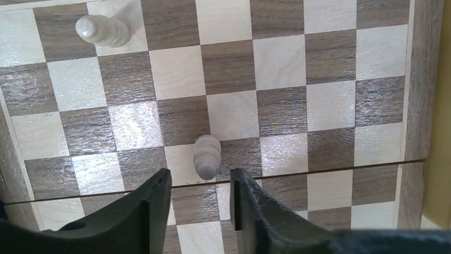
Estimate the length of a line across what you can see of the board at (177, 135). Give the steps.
Actual size ≈ 24.8 cm
Endpoints: (19, 151), (405, 112)
Apparent size = sqrt((405 - 19)^2 + (151 - 112)^2) = 388 px
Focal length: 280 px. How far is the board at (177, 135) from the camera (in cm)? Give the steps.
Depth = focal length * actual size / apparent size = 280 * 24.8 / 388 = 17.9 cm
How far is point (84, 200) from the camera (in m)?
0.19
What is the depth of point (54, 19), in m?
0.16
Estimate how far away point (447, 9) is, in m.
0.16
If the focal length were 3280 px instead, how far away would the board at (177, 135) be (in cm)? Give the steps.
Depth = focal length * actual size / apparent size = 3280 * 24.8 / 388 = 209.6 cm
